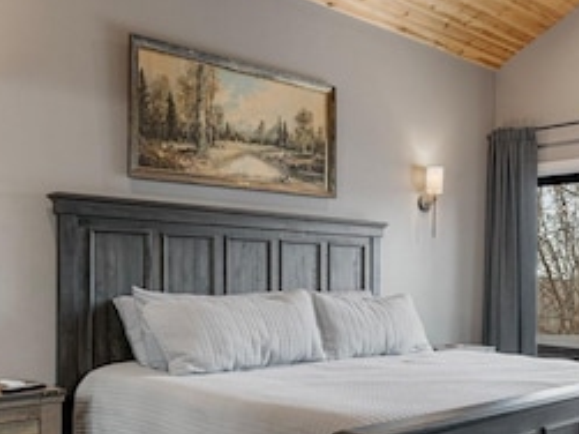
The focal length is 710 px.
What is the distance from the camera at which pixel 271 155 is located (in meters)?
4.38

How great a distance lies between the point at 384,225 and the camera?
4.79 metres

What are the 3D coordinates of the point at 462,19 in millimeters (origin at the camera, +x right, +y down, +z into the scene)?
(1225, -1387, 5009)

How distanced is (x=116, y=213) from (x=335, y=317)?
1.19 m

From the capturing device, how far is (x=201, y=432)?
2600 millimetres

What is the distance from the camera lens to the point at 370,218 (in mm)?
4852

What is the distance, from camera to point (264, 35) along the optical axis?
14.5 feet

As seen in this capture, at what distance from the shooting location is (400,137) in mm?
5044

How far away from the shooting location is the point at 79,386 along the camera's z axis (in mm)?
3519

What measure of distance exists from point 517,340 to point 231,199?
2.34 metres

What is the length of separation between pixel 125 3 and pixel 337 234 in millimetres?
1702

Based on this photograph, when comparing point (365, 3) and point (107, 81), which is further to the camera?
point (365, 3)

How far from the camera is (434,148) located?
521cm

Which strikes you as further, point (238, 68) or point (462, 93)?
point (462, 93)

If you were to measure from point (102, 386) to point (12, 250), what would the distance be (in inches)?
29.6

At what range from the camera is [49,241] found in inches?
144

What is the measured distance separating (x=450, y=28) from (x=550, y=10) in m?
0.75

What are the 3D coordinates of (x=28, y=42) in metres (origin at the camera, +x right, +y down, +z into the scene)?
(-1.12, -0.77, 3.70)

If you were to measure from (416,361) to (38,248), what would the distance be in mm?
1837

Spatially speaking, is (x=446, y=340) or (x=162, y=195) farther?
(x=446, y=340)

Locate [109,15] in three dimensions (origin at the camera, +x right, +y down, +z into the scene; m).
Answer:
(-0.83, -0.97, 3.92)
